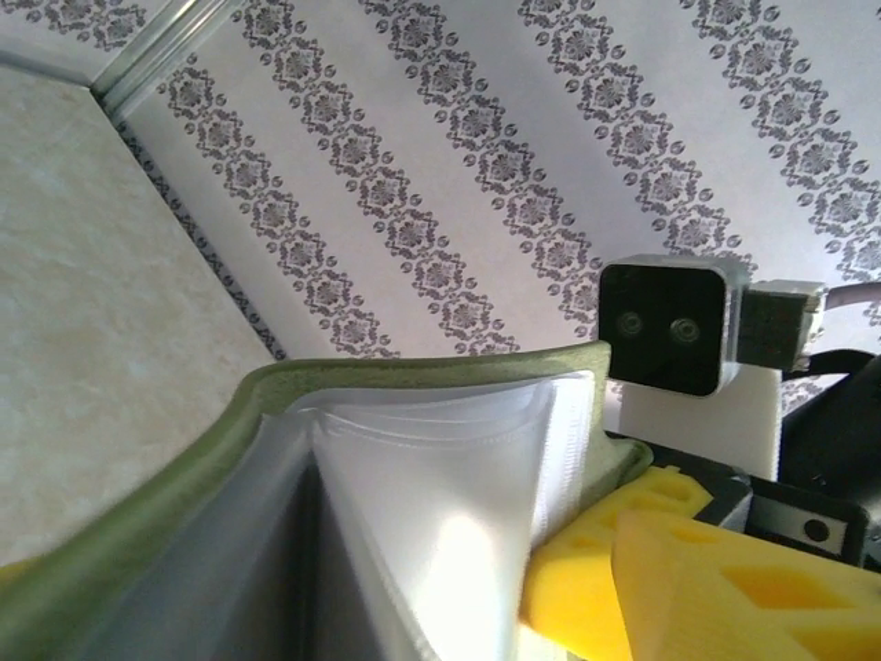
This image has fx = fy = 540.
- Work out how far left or right the green cover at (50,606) is from the claw.
- For the green cover: 0.042 m to the left.
